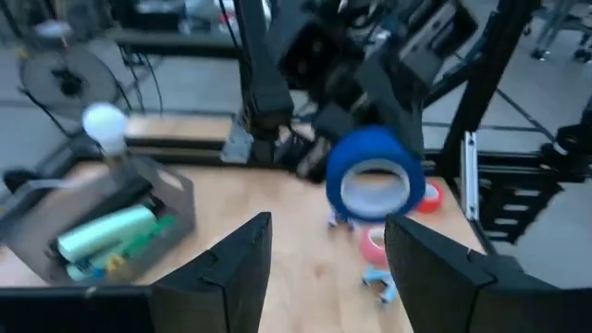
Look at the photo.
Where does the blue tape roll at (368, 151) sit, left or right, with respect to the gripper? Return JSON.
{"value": "right"}

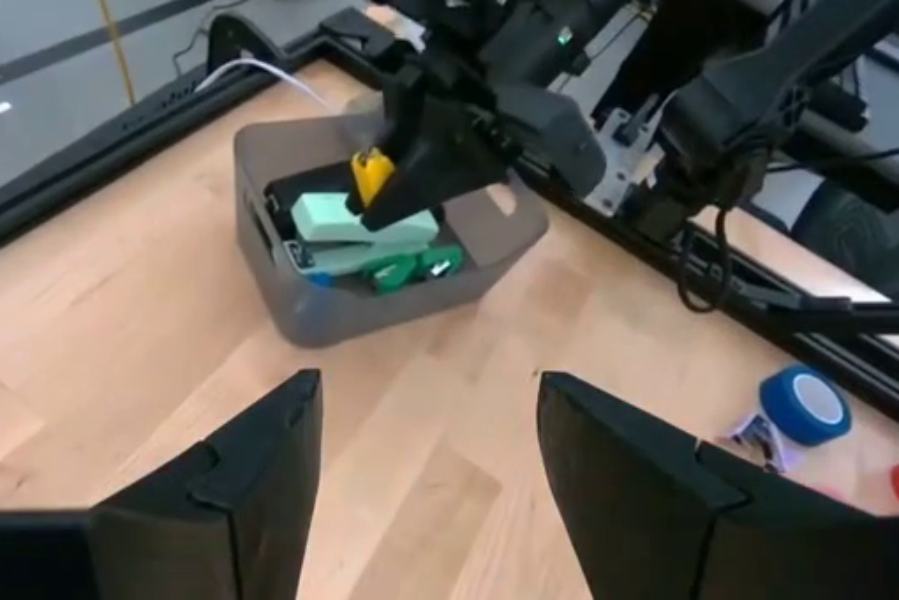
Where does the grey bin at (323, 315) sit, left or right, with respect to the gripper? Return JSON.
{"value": "left"}

